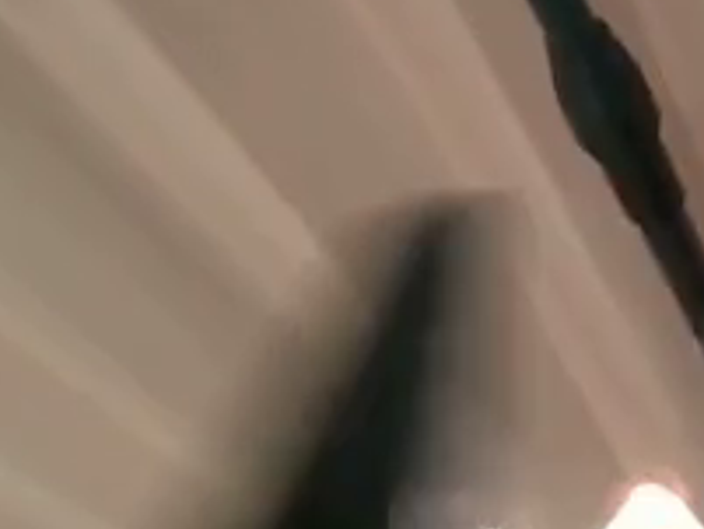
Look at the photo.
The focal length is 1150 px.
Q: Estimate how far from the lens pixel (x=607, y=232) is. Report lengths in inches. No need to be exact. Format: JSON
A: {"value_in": 29}
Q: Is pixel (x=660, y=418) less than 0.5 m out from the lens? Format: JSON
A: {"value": false}
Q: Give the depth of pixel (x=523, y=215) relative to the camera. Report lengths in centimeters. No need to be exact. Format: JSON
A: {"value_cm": 73}
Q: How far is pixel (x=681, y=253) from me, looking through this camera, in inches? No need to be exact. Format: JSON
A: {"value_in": 19}
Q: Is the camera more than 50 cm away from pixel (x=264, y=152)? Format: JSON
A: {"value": true}
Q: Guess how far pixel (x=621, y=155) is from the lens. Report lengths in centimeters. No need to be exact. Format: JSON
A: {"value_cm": 43}
